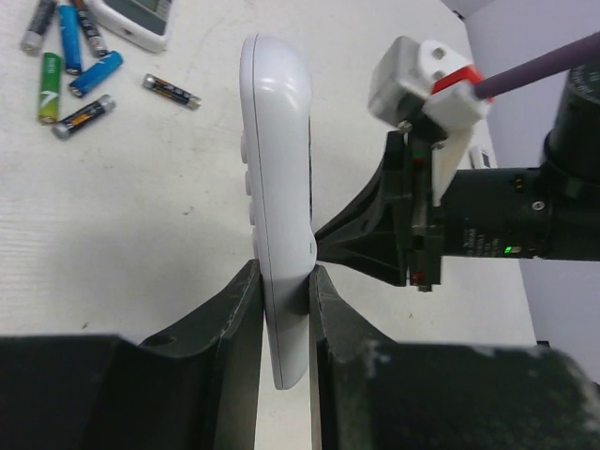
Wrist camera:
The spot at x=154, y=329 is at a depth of 237 millimeters.
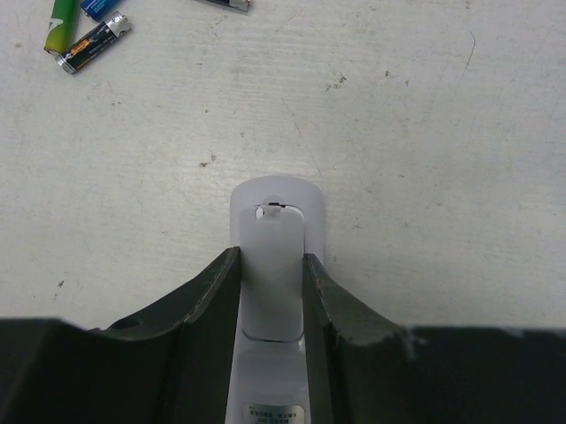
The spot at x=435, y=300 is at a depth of 173 millimeters.
